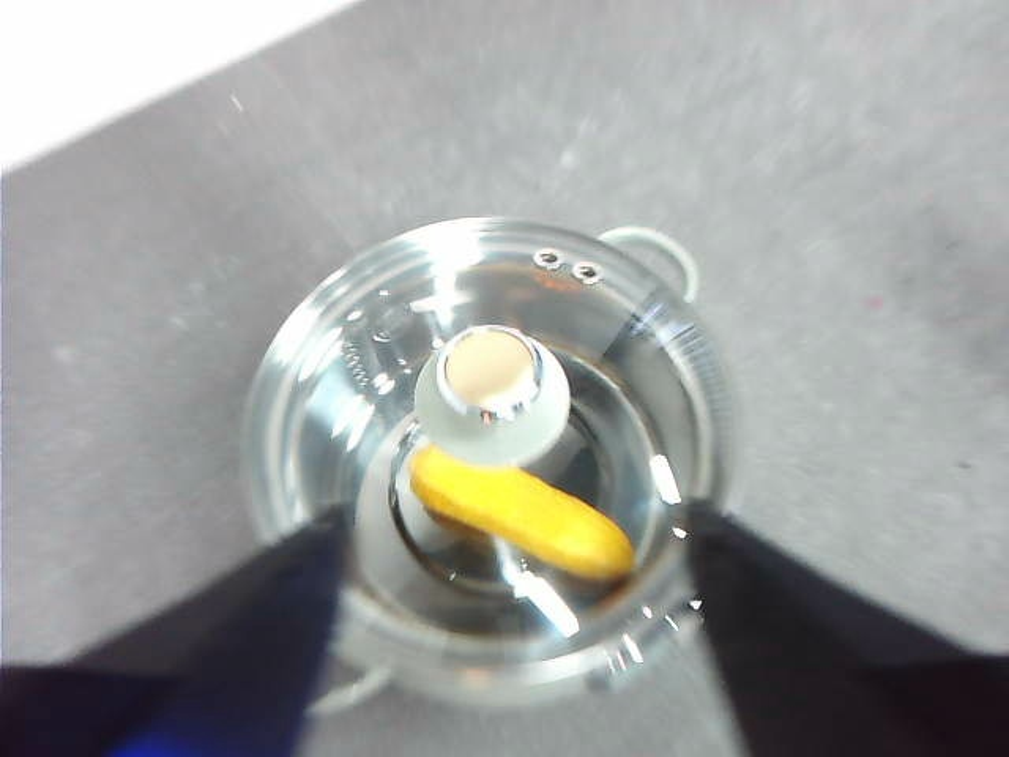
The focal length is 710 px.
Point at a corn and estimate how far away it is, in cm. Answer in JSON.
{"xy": [521, 514], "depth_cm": 37.8}
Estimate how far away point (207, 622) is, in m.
0.087
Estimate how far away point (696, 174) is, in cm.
59.5
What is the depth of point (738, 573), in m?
0.105
